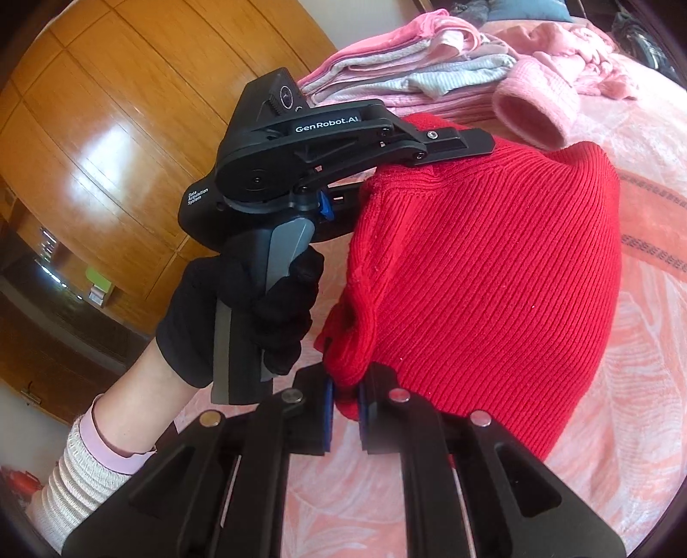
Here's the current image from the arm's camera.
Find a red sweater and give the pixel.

(x=494, y=279)

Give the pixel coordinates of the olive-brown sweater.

no olive-brown sweater in this image

